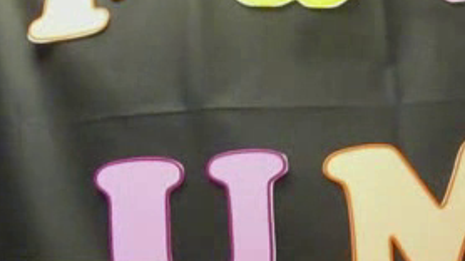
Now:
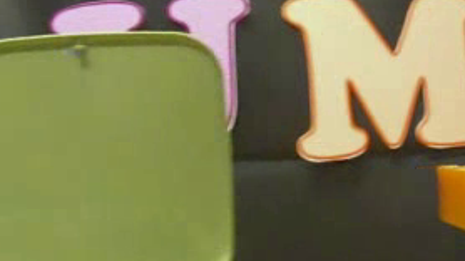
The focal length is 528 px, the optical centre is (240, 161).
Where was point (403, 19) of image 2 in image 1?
[451, 166]
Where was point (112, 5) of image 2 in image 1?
[154, 163]
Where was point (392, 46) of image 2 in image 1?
[439, 196]
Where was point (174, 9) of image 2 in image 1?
[213, 168]
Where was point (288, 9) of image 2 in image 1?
[329, 164]
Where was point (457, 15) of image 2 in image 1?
out of view
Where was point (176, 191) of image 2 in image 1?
out of view
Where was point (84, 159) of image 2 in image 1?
out of view
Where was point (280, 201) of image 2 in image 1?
out of view
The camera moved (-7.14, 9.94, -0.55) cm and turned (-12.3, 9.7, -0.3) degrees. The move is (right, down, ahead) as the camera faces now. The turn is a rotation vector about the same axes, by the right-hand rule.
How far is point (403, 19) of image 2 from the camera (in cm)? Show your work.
In image 1: (451, 166)
Lens distortion: too large to triangulate
Estimated depth ≈ 79.3 cm
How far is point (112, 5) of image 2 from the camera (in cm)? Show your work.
In image 1: (154, 163)
Lens distortion: too large to triangulate
Estimated depth ≈ 77.4 cm
